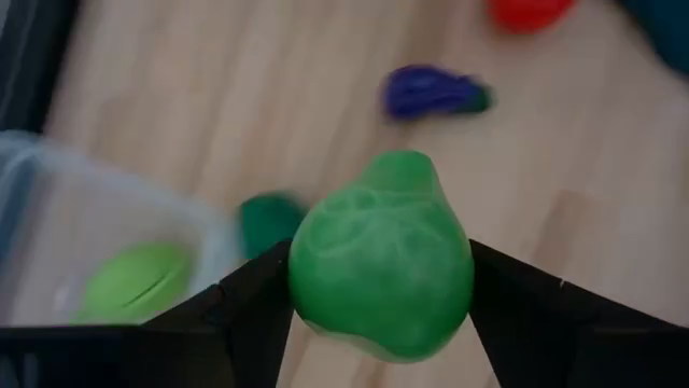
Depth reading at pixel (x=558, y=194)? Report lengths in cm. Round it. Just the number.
25
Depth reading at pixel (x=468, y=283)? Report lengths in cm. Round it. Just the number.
9
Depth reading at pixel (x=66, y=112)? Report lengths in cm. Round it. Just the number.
28
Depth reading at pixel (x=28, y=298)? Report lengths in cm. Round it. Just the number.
28
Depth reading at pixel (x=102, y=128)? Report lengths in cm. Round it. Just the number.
27
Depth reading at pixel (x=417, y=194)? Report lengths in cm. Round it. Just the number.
9
